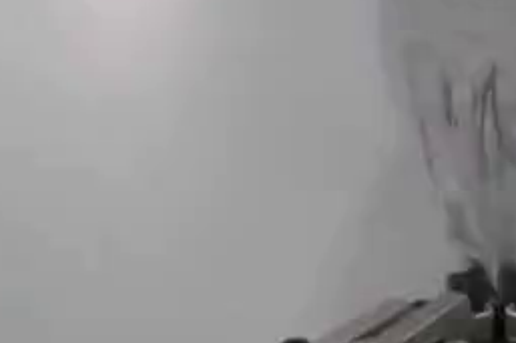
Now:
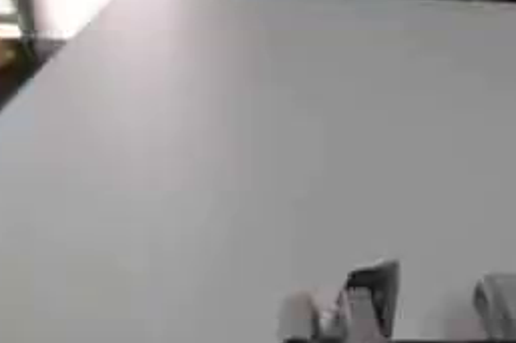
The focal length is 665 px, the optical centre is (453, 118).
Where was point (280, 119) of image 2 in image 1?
out of view
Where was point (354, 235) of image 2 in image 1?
[293, 102]
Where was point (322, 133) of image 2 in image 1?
out of view
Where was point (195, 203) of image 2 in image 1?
[121, 46]
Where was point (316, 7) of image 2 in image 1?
out of view
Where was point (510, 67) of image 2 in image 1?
out of view
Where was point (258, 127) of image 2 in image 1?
out of view
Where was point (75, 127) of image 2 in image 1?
out of view
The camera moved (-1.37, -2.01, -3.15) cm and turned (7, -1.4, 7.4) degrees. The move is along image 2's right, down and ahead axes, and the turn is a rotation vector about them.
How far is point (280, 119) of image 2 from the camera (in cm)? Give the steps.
In image 1: out of view, so can't triangulate
Depth ~ 41.9 cm
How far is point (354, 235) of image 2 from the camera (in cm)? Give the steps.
In image 1: (293, 102)
Lens distortion: small
Without the rotation = (293, 102) rotated by (-7, 1.4, -7.4) degrees = (314, 203)
Shift in x = 314 - 354 = -40 px
Pixels from centre = 314 - 453 = -139 px
Depth = (focal length * move right - pixels from centre * move ahead) / shift = (665 * (-1.37) - (-139) * (-3.15)) / (-40) = (-911.05 - 437.85) / (-40) = -1348.9 / (-40) = 33.7 cm
